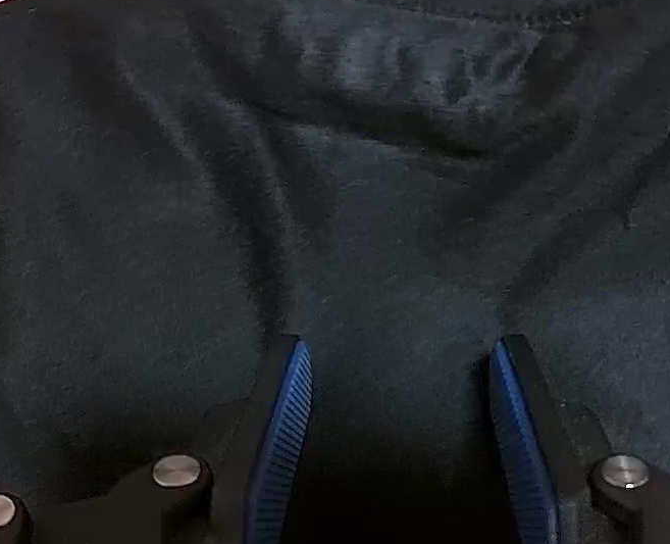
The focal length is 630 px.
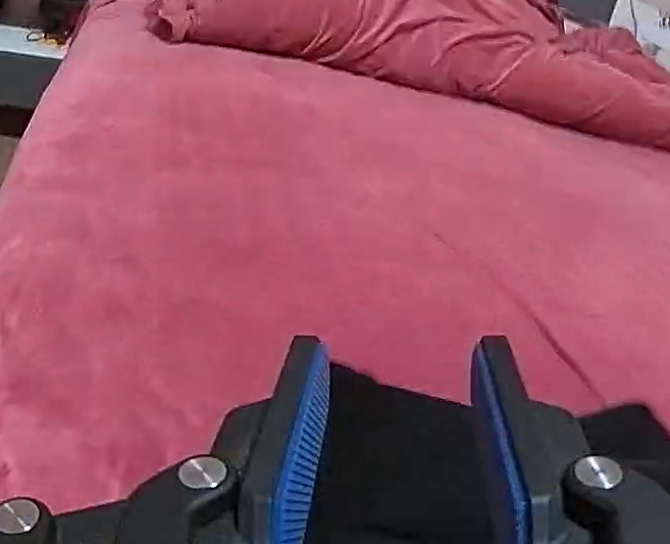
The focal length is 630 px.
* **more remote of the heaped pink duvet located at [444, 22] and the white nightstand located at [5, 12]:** the white nightstand
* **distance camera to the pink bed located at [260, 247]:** 24.7 inches
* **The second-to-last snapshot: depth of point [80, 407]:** 4.5 inches
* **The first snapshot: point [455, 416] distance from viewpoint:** 4.6 inches
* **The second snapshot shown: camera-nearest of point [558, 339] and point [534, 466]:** point [534, 466]
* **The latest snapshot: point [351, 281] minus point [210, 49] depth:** -21.6 inches
